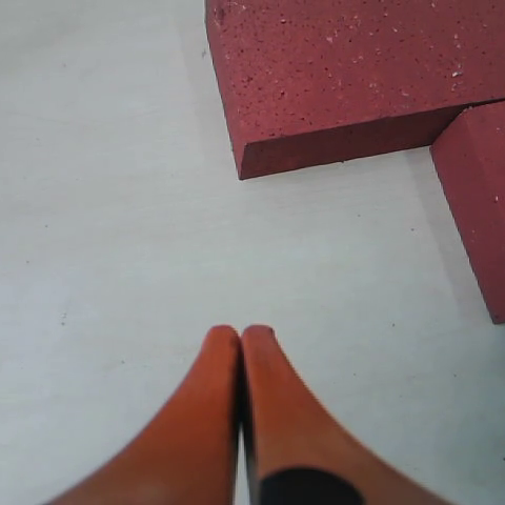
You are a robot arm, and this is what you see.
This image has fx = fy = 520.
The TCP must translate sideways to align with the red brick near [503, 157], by 6 in to the right.
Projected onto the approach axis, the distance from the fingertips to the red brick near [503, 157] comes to 7 in.
